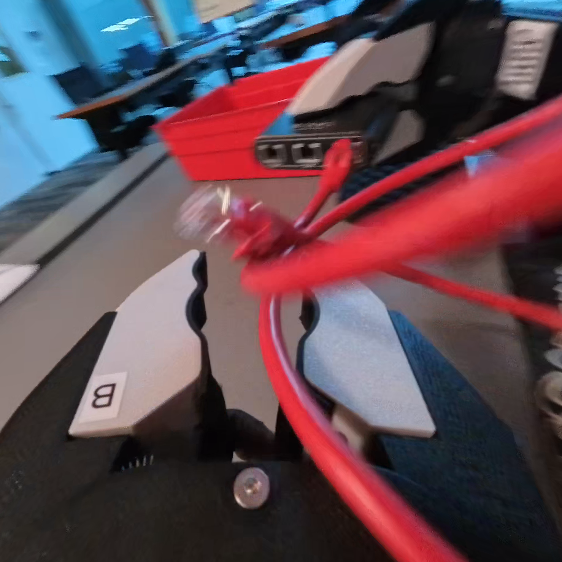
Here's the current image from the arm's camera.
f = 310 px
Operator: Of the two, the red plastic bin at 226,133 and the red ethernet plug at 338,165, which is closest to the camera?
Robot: red ethernet plug
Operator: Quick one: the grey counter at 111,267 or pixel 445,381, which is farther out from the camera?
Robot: grey counter at 111,267
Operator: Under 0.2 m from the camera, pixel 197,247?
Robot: no
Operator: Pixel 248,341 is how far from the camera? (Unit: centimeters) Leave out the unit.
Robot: 24.4
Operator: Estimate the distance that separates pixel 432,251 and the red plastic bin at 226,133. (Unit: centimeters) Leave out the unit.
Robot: 43.8
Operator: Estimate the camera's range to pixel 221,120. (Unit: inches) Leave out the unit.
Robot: 16.0
